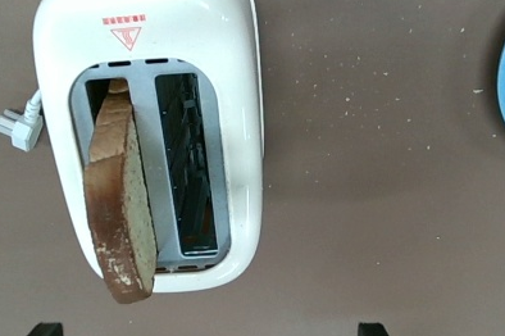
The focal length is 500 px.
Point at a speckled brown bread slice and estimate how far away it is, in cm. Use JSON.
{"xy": [121, 204], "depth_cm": 24.9}
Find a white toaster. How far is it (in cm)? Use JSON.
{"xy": [149, 108], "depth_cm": 30.0}
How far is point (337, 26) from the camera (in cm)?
43.4
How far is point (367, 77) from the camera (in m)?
0.45
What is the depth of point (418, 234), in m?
0.52
